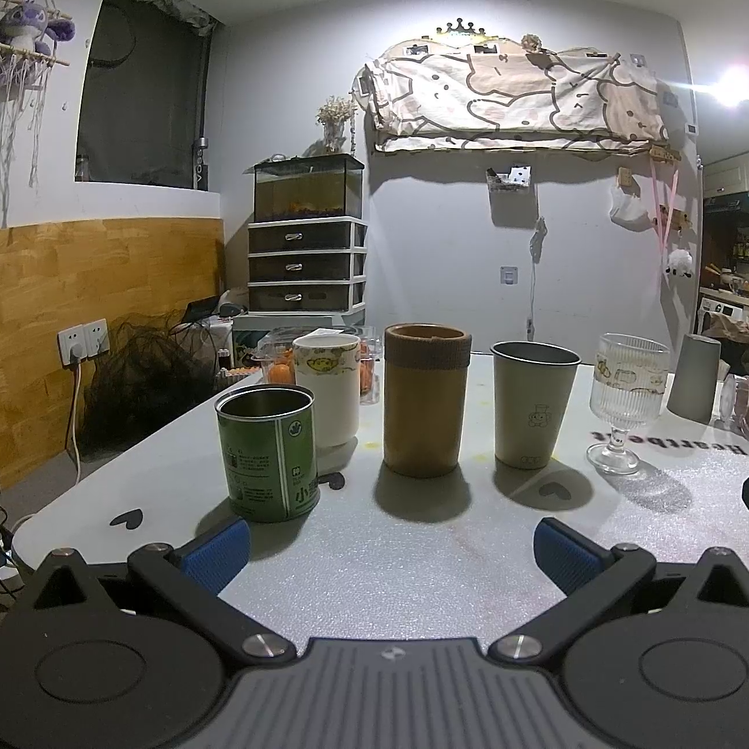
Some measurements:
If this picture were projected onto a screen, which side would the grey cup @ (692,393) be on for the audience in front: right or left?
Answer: Right
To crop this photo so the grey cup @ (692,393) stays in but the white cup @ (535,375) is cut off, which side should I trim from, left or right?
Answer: Left
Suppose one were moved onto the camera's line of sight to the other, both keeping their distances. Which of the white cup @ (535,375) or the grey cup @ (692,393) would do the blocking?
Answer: The white cup
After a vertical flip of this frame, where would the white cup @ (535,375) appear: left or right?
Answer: Right
